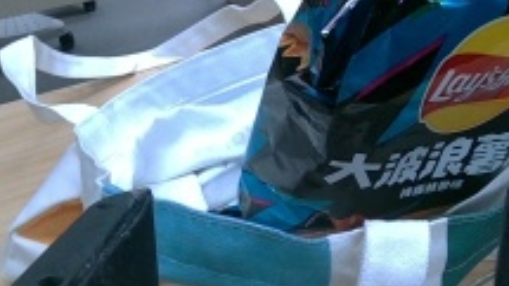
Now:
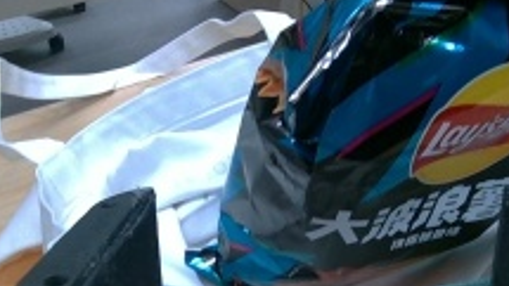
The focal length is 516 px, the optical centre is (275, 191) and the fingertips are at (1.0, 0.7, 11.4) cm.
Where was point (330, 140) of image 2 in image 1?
[350, 83]
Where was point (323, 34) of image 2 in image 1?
out of view
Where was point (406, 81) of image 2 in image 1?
[417, 31]
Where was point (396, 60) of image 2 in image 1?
[409, 12]
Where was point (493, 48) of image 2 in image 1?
[493, 3]
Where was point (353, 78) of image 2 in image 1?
[371, 28]
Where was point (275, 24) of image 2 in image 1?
[292, 7]
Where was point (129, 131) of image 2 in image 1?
[155, 101]
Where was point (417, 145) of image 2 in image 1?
[426, 90]
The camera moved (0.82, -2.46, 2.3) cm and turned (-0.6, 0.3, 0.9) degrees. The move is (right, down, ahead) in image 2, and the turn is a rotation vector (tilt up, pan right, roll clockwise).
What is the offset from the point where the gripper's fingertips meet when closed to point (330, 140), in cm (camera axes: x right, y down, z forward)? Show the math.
Same point in image 1: (350, 83)
Lens distortion: small
With the camera's turn undone = (350, 83) rotated by (0.6, -0.3, -0.9) degrees = (346, 76)
Disparity in y = 76 - 140 = -64 px
Pixels from centre = 76 - 191 = -115 px
Depth = (focal length * move down - pixels from centre * move ahead) / disparity = (516 * (-2.46) - (-115) * 2.3) / (-64) = (-1269.36 - (-264.5)) / (-64) = -1004.86 / (-64) = 15.7 cm
Right of the camera = (x - centre x) * depth / focal length = (330 - 275) * 15.7 / 516 = 1.7 cm
Down from the camera = (y - centre y) * depth / focal length = (140 - 191) * 15.7 / 516 = -1.6 cm
Offset = (right, down, depth) - fingertips = (1.7, -1.6, 15.7) - (1.0, 0.7, 11.4) = (0.7, -2.3, 4.3) cm
Would closing now pinch that exact spot? no
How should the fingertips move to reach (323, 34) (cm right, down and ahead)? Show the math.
Same point in image 1: out of view, so can't triangulate
Depth: about 15.9 cm
Right of the camera = (x - centre x) * depth / focal length = (323 - 275) * 15.9 / 516 = 1.5 cm
Down from the camera = (y - centre y) * depth / focal length = (34 - 191) * 15.9 / 516 = -4.8 cm
Offset = (right, down, depth) - fingertips = (1.5, -4.8, 15.9) - (1.0, 0.7, 11.4) = (0.5, -5.5, 4.5) cm
Would closing now pinch that exact spot? no
